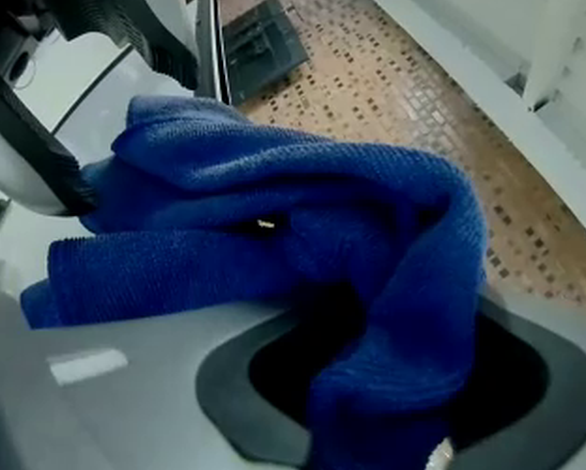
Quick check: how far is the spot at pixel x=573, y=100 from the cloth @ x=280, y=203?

174.3 centimeters

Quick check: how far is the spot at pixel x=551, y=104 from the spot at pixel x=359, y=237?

180.8 centimeters

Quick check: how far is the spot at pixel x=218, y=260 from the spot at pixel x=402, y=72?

188.2 centimeters

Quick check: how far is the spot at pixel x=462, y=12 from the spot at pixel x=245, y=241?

223.8 centimeters

